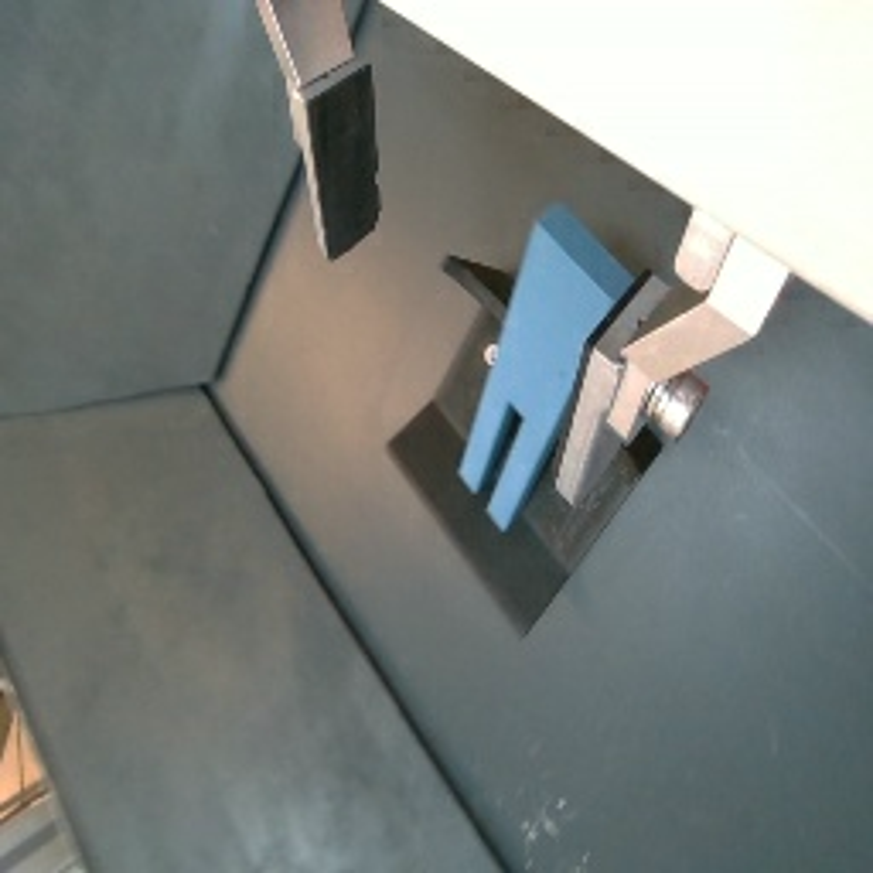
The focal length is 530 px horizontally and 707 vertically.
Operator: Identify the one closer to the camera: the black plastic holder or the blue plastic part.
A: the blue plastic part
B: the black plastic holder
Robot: A
